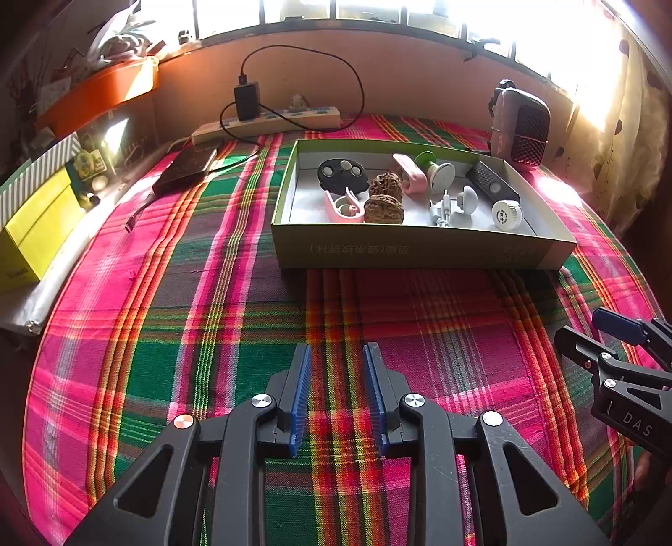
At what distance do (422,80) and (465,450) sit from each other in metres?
0.599

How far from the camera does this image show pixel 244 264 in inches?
6.65

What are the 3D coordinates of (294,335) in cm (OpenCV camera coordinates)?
(-2.2, 2.7, 13.6)

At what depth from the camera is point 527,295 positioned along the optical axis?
153mm

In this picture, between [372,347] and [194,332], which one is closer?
[372,347]

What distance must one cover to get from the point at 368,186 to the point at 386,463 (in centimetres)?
20.8

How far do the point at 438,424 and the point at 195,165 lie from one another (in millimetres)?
341

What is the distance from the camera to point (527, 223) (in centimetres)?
21.0

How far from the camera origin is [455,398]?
11.2cm

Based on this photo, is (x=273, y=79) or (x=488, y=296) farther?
(x=273, y=79)

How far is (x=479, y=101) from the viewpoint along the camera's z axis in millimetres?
411

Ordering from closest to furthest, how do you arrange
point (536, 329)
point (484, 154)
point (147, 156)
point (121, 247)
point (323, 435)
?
point (323, 435) → point (536, 329) → point (121, 247) → point (484, 154) → point (147, 156)

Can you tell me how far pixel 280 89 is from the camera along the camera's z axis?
0.400m

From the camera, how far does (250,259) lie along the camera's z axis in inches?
6.78

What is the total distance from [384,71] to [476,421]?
572mm

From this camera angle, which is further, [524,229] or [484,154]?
[484,154]

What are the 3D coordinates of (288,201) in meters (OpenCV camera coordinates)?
(-0.037, -0.065, 0.193)

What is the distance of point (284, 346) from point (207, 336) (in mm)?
47

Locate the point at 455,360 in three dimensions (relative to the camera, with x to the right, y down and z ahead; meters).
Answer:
(0.065, 0.040, 0.126)

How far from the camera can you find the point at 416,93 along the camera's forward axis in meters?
0.418

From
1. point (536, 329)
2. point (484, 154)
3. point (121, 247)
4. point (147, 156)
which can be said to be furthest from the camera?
point (147, 156)

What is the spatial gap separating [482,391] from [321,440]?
0.086m

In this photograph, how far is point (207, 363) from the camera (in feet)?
0.406
